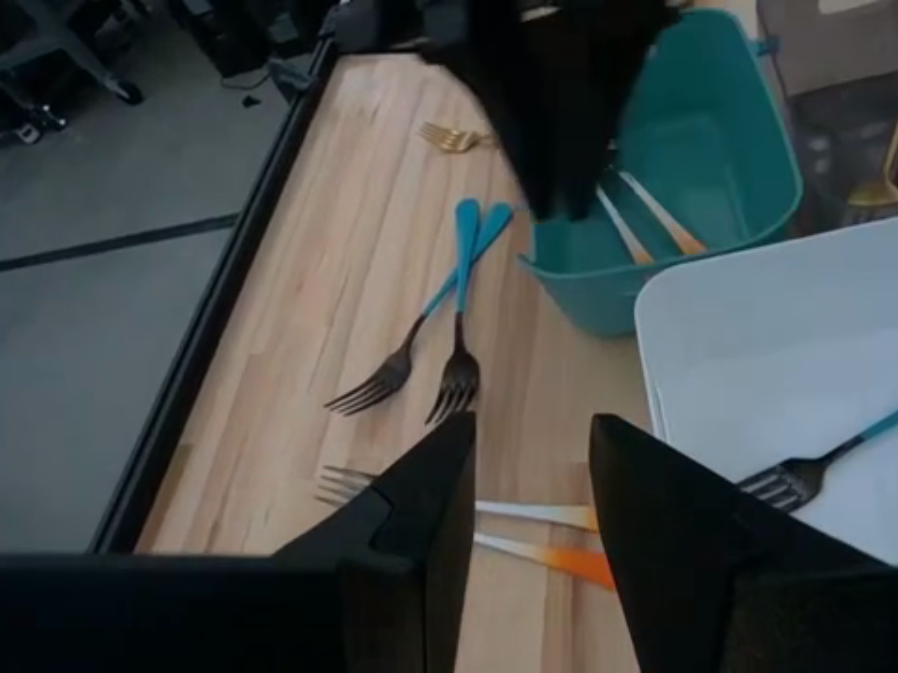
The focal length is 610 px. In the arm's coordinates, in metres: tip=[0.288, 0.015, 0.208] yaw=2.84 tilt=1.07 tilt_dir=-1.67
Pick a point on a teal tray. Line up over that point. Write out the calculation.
Teal tray: at (702, 139)
Going straight down, the gripper lands: below the image
Error right in the image ~ 0.084 m
Error up in the image ~ 0.330 m
Image right, in the arm's axes = (cos(yaw), sin(yaw)) = (cos(2.84), sin(2.84)) = (-0.955, 0.297)
Image up, in the arm's axes = (-sin(yaw), cos(yaw)) = (-0.297, -0.955)
Move = error right * image right + error up * image up = 0.084 * (-0.955, 0.297) + 0.330 * (-0.297, -0.955) = (-0.178, -0.290) m
New position = tip + move = (0.288, 0.015) + (-0.178, -0.290) = (0.110, -0.275) m
Distance to move = sqrt((-0.178)**2 + (-0.290)**2) = 0.340 m
Lined up to begin with (within 0.02 m)? 0.340 >= 0.02, so no
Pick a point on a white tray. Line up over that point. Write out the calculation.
White tray: at (803, 329)
Going straight down, the gripper lands: below the image
Error right in the image ~ 0.094 m
Error up in the image ~ 0.148 m
Image right, in the arm's axes = (cos(yaw), sin(yaw)) = (cos(2.84), sin(2.84)) = (-0.955, 0.297)
Image up, in the arm's axes = (-sin(yaw), cos(yaw)) = (-0.297, -0.955)
Move = error right * image right + error up * image up = 0.094 * (-0.955, 0.297) + 0.148 * (-0.297, -0.955) = (-0.134, -0.113) m
New position = tip + move = (0.288, 0.015) + (-0.134, -0.113) = (0.154, -0.098) m
Distance to move = sqrt((-0.134)**2 + (-0.113)**2) = 0.175 m
Lined up to begin with (within 0.02 m)? 0.175 >= 0.02, so no
